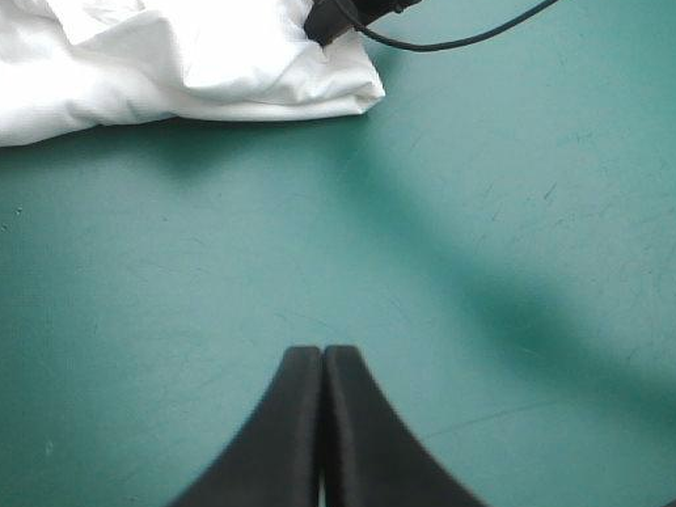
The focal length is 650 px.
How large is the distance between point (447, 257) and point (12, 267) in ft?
0.93

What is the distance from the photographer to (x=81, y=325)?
0.38m

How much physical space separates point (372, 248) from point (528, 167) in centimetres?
15.3

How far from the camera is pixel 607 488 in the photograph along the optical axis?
42.5 centimetres

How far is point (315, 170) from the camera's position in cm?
46.2

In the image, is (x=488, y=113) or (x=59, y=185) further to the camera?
(x=488, y=113)

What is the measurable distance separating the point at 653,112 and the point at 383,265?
11.67 inches

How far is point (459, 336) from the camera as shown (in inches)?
17.32

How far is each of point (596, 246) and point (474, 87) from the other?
158mm

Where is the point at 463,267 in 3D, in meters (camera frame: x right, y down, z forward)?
(0.088, 0.010, 0.461)

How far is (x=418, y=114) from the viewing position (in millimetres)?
504

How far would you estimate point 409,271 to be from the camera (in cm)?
44.9

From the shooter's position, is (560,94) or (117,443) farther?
(560,94)

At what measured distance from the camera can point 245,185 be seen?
1.456ft

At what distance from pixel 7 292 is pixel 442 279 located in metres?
0.28

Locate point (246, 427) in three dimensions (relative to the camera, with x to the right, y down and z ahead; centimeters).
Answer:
(-1.2, 2.3, 8.8)

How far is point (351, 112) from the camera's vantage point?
48.2 cm

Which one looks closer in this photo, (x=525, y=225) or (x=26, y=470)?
(x=26, y=470)

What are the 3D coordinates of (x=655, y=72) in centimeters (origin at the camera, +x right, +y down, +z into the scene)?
(28.3, -16.2, 58.4)

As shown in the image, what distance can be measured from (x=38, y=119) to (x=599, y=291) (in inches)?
15.88

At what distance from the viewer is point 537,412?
17.05 inches
